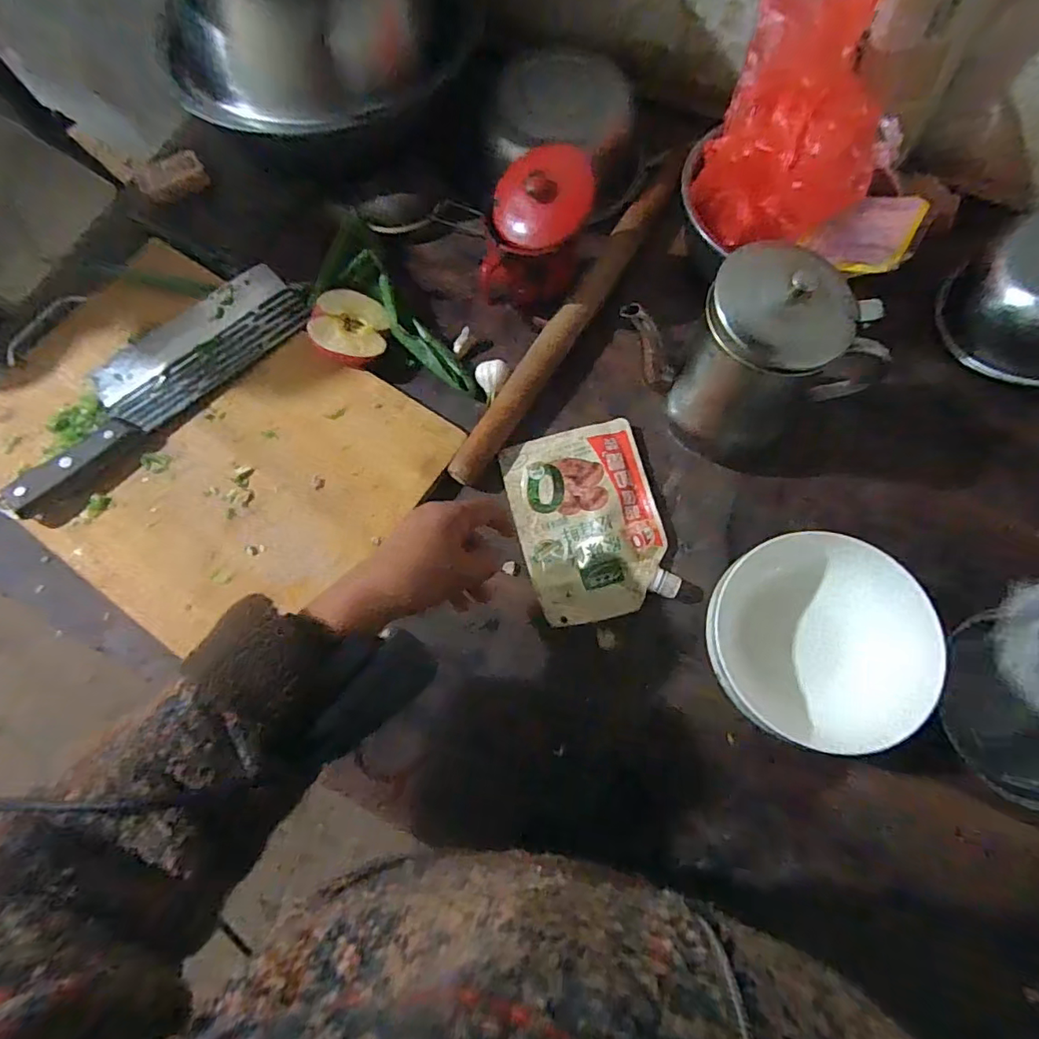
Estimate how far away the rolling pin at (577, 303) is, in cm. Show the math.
Opposite edges: (686, 154), (456, 481)
Actual span ≈ 38.3 cm
Span in the image = sqrt((686 - 456)^2 + (481 - 154)^2) = 400 px
Focal length ≈ 540 px
Depth = focal length * actual span / span in the image = 540 * 38.3 / 400 = 51.7 cm
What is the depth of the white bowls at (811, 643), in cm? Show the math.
Opposite edges: (705, 640), (945, 640)
Actual span ≈ 18.8 cm
Span in the image = 945 - 705 = 240 px
Depth = focal length * actual span / span in the image = 540 * 18.8 / 240 = 42.3 cm
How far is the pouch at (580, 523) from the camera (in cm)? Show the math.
Opposite edges: (559, 432), (615, 618)
Actual span ≈ 17.2 cm
Span in the image = sqrt((615 - 559)^2 + (618 - 432)^2) = 194 px
Depth = focal length * actual span / span in the image = 540 * 17.2 / 194 = 47.9 cm
